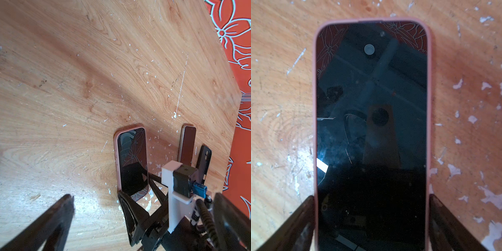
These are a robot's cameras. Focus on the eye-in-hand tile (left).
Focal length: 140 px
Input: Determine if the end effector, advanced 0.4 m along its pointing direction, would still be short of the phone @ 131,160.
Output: no
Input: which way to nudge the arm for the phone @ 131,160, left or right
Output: left
